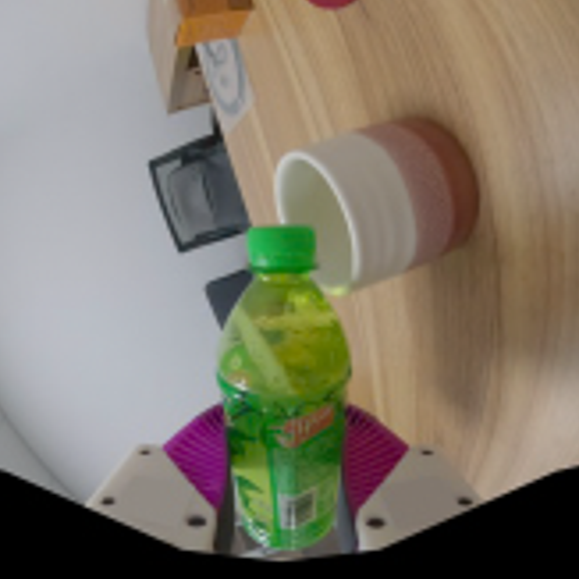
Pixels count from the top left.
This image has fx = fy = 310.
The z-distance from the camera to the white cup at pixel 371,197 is 11.3 cm.
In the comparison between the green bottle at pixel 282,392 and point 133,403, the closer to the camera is the green bottle at pixel 282,392.
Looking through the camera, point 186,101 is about 98.4 cm away.
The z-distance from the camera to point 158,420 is 163.6 cm.
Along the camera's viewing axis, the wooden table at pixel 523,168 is 10.1 cm out.
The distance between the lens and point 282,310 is 10.4 cm.
